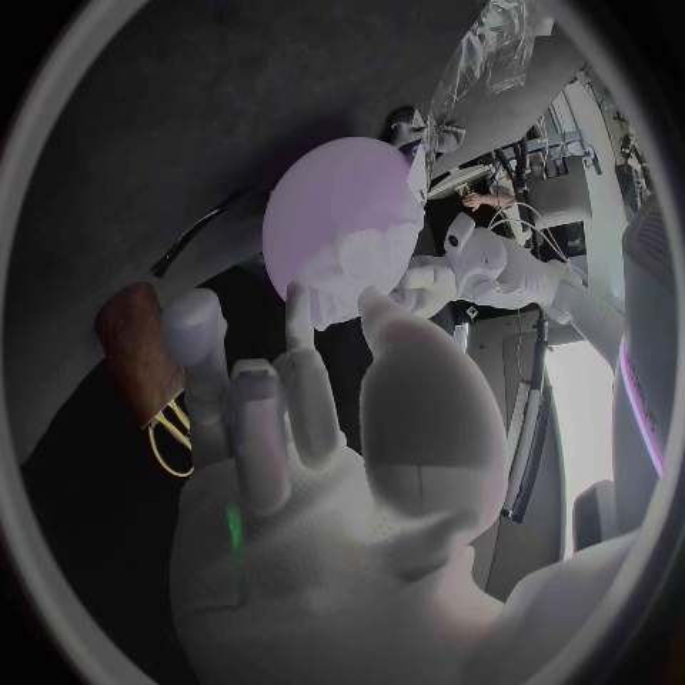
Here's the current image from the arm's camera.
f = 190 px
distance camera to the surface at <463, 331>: 2.49 m
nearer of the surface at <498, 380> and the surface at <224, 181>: the surface at <224, 181>
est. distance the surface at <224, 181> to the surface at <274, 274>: 0.09 m
